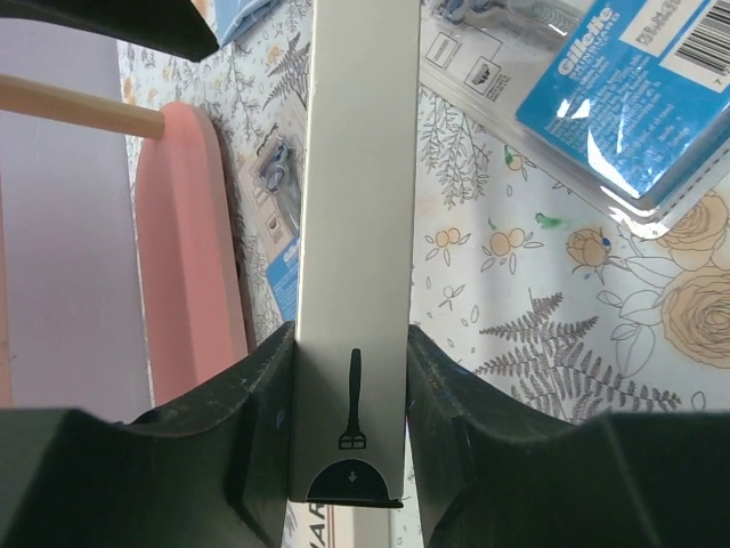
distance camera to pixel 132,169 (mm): 610
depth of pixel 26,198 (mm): 540
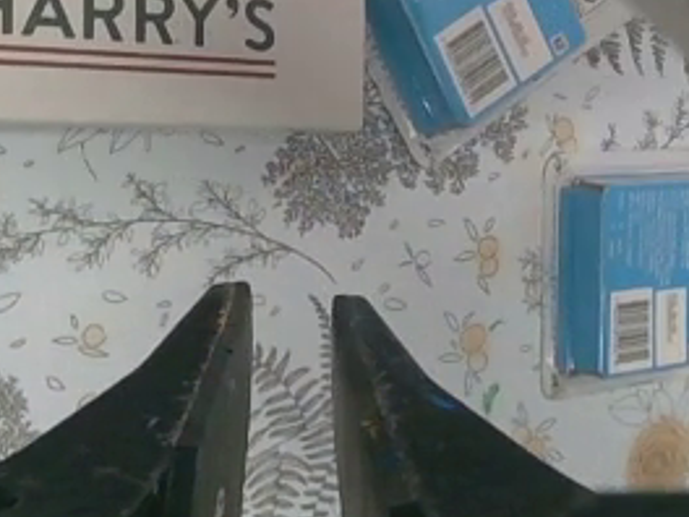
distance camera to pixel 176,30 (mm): 299
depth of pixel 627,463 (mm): 470
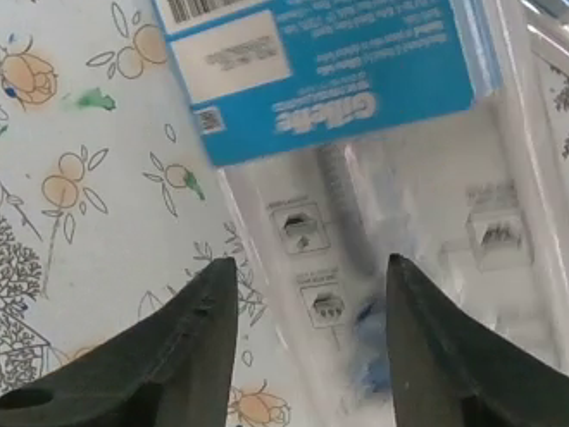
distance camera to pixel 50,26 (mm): 216
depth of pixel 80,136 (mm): 226
